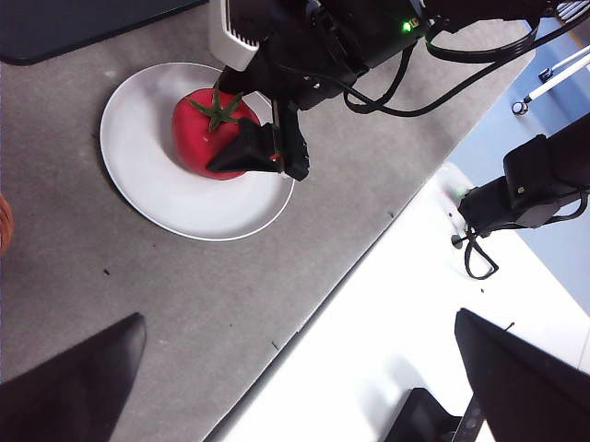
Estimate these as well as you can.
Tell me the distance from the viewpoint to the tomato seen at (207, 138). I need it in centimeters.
36.5 cm
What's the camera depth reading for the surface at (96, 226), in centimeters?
34.8 cm
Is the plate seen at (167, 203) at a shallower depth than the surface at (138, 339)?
no
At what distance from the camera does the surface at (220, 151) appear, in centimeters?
36.5 cm
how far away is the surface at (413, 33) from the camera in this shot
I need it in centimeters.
26.9 cm
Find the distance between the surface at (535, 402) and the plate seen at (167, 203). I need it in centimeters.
34.5 cm
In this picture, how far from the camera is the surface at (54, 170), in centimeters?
34.7 cm
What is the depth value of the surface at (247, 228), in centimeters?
40.7 cm
